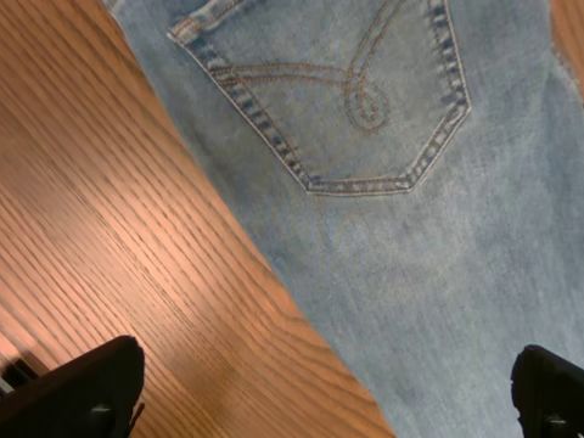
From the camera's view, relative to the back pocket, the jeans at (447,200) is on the right.
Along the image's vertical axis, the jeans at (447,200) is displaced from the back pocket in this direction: down.
